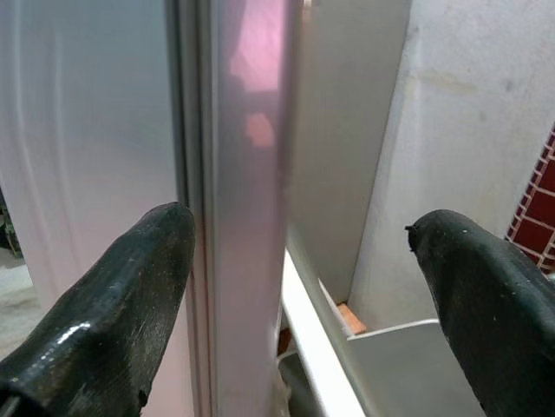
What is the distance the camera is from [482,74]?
60.5 cm

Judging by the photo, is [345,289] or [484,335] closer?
[484,335]

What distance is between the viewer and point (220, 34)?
0.323ft

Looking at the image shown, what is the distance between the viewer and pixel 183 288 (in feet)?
0.310

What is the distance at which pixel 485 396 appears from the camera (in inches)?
2.76

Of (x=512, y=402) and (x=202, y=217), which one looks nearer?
(x=512, y=402)

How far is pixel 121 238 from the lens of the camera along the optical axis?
74 mm

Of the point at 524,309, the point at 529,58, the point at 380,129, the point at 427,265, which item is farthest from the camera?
the point at 380,129

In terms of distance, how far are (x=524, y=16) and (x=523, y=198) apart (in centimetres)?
27.7

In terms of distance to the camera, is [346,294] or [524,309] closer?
[524,309]

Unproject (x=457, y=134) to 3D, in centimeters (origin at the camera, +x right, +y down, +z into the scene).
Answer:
(34.2, -13.1, 66.3)

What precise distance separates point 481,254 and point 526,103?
0.612 meters

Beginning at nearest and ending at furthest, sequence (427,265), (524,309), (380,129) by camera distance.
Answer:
1. (524,309)
2. (427,265)
3. (380,129)

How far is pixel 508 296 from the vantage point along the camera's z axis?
0.206 ft

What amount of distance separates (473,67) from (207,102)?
26.11 inches

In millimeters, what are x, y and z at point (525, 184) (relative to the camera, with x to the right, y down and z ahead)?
(398, -30, 561)

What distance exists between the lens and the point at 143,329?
6.7cm

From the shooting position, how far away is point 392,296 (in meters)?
0.874

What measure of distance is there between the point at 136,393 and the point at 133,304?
0.063ft

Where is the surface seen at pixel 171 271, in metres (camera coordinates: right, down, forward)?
(-0.024, 0.016, 0.081)

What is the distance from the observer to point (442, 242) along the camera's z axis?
0.085 m
